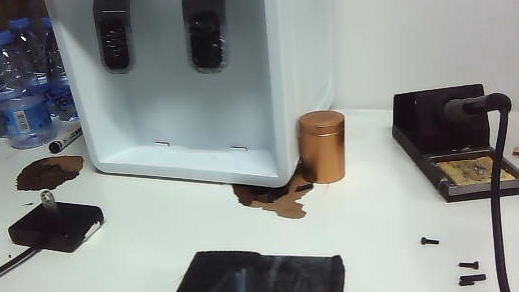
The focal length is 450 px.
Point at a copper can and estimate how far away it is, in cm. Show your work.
Location: (320, 136)
Edge pixels: (320, 111), (322, 182)
Span in pixels = sqrt((322 - 320)**2 + (182 - 111)**2) = 71 px
Physical span ~ 7.4 cm
Depth = focal length * physical span / span in pixels = 450 * 7.4 / 71 = 46.9 cm
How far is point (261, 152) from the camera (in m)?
0.50
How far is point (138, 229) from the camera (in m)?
0.43
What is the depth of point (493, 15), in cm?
57.0
